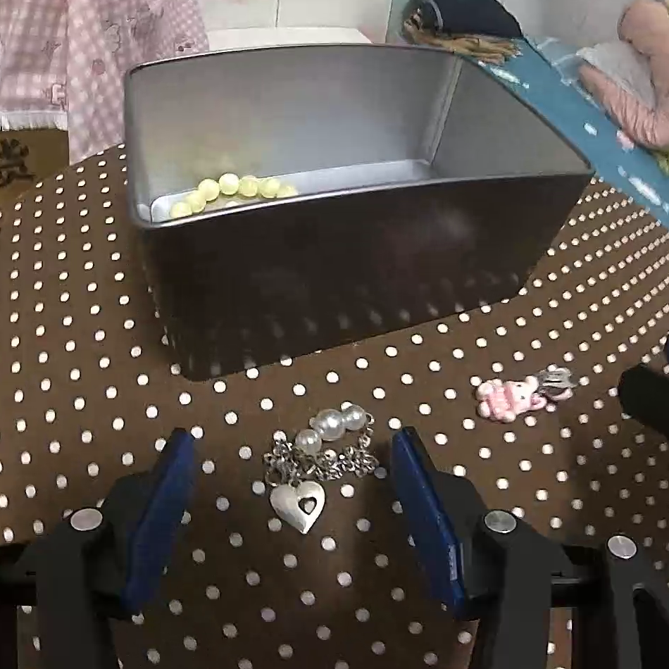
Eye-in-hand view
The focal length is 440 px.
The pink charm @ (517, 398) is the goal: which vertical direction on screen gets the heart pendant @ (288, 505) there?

Up

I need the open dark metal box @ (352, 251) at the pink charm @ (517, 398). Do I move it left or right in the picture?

Right

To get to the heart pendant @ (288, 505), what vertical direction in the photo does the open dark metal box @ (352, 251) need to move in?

Down

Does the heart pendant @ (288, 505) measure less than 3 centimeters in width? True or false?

True

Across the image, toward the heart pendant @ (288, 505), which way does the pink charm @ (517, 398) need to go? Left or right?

Left

